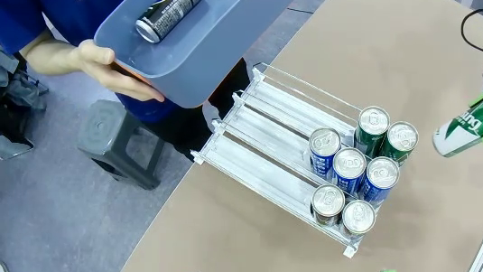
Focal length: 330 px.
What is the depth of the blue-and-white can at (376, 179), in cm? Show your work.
True size ≈ 4.6 cm
Edges: (365, 174), (392, 187)
Size in pixels = √((392 − 365)² + (187 − 174)²) = 30 px
Distance = focal length × true size / size in pixels = 330 × 4.6 / 30 = 50.6 cm
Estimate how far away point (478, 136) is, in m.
0.41
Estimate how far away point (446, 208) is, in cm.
59.7
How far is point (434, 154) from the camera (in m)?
0.63
